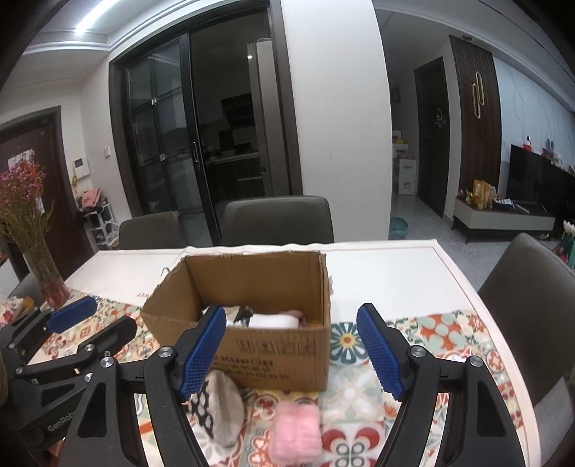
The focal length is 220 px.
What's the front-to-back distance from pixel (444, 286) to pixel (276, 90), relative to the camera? 0.79 meters.
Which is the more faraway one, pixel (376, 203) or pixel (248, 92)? Pixel (248, 92).
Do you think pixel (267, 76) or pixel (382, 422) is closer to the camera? Pixel (382, 422).
